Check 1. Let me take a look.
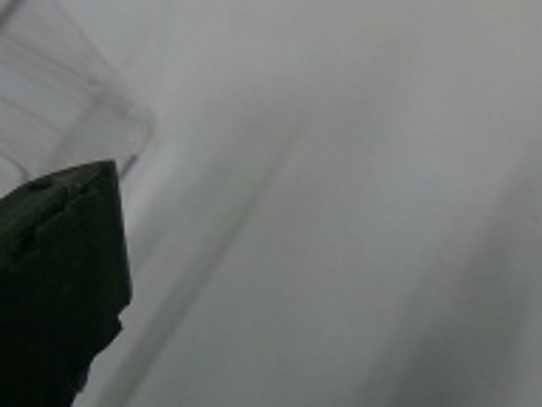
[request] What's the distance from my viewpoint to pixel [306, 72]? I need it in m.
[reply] 0.195
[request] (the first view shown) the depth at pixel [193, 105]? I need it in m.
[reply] 0.199
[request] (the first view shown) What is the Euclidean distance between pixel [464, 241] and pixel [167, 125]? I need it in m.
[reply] 0.098
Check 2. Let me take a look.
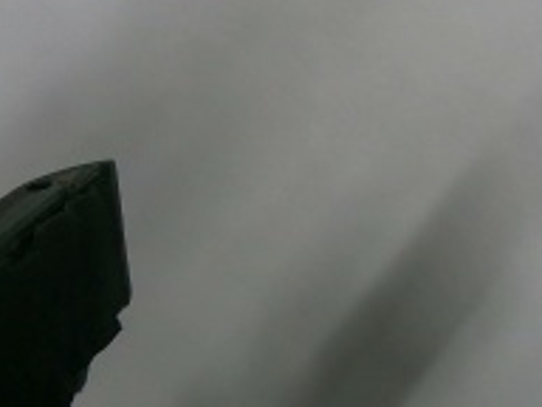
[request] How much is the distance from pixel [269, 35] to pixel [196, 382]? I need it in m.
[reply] 0.088
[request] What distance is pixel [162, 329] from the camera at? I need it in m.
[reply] 0.157
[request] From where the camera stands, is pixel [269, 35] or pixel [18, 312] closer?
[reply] pixel [18, 312]
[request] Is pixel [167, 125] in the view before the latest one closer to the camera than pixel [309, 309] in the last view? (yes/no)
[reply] no
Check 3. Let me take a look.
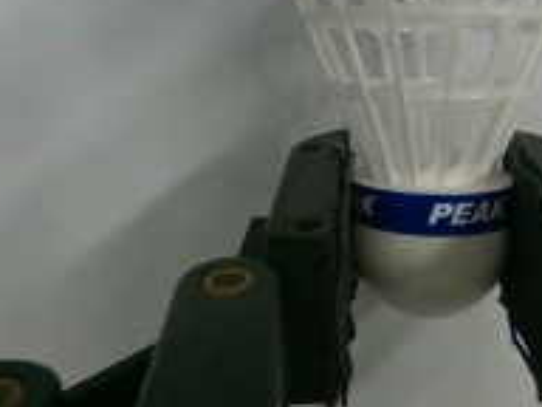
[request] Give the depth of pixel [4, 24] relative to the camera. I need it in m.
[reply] 0.131
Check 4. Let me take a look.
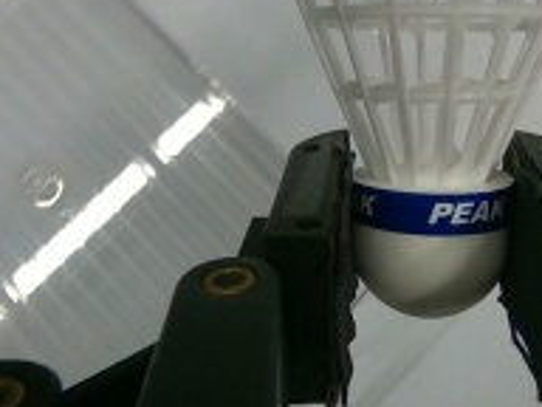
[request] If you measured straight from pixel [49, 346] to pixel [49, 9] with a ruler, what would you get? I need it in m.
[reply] 0.146
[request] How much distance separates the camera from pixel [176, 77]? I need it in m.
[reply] 0.279
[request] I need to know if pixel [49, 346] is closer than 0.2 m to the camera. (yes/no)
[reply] no
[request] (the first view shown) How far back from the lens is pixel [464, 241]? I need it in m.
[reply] 0.173
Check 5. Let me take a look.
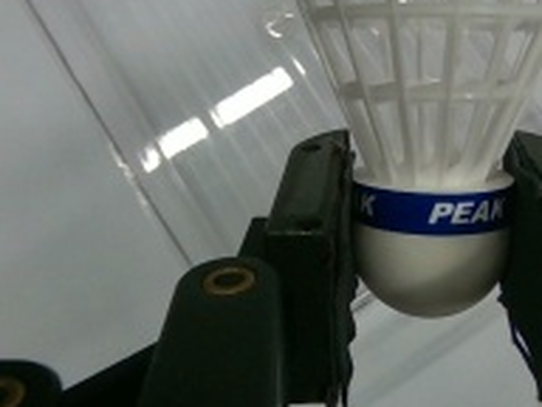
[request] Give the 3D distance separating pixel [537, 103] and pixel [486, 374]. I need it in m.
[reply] 0.122
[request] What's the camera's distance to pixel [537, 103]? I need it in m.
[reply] 0.262
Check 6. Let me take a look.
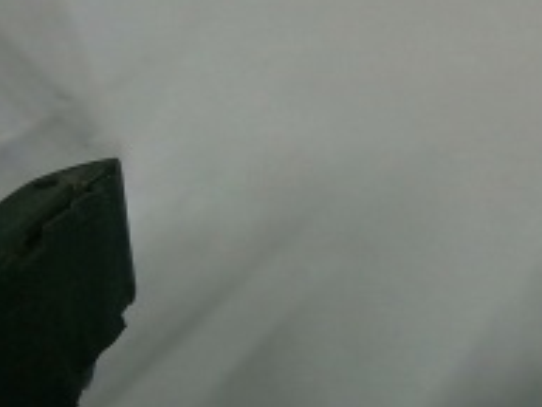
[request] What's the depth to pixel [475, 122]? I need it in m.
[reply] 0.155
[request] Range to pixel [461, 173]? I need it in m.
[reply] 0.147
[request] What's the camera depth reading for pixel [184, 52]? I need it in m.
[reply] 0.169
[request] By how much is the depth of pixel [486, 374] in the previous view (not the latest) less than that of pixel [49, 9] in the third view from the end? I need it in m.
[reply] 0.039
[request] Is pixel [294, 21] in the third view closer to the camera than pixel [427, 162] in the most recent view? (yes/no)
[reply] yes
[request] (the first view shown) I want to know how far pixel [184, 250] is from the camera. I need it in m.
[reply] 0.187
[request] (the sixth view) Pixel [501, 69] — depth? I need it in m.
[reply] 0.164
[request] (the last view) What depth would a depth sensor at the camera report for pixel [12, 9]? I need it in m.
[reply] 0.178
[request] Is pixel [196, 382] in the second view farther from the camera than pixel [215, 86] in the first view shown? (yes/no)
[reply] no
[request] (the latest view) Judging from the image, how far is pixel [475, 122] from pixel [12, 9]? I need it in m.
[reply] 0.130
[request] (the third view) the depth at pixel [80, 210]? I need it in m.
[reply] 0.130
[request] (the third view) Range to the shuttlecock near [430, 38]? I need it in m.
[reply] 0.064
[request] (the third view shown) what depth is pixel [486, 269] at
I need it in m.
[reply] 0.081
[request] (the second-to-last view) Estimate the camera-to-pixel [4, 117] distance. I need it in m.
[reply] 0.290
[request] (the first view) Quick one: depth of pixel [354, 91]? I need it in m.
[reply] 0.191
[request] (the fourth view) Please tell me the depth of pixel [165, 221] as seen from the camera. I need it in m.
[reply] 0.272
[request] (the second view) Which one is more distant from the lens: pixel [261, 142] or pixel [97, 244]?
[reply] pixel [261, 142]
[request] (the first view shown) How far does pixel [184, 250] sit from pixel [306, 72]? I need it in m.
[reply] 0.067
